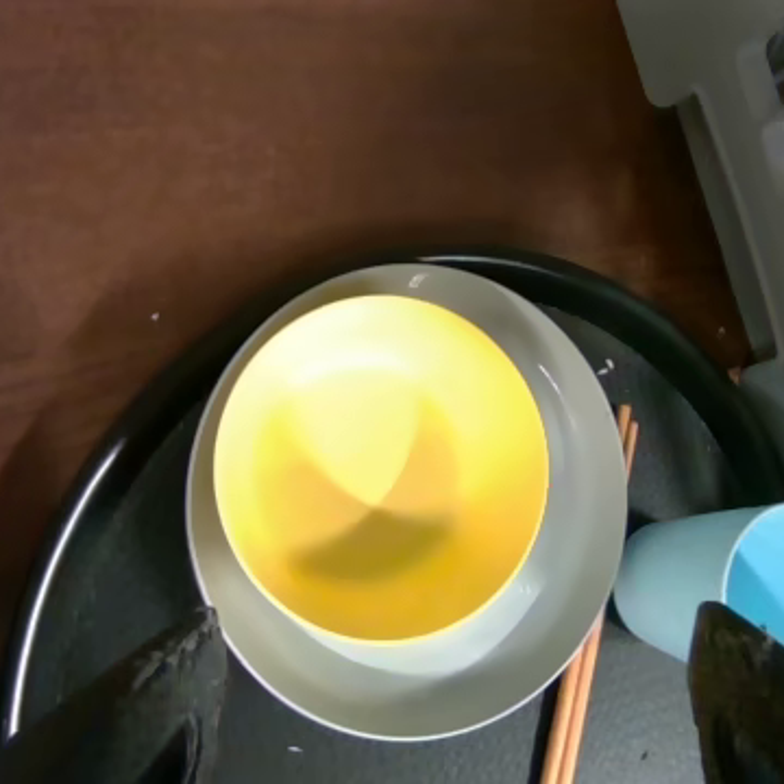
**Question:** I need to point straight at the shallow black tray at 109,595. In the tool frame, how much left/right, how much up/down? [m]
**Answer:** left 0.125 m; down 0.102 m

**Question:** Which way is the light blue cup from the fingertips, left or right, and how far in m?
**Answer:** right 0.133 m

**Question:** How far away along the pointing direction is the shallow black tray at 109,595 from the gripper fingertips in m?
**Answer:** 0.122 m

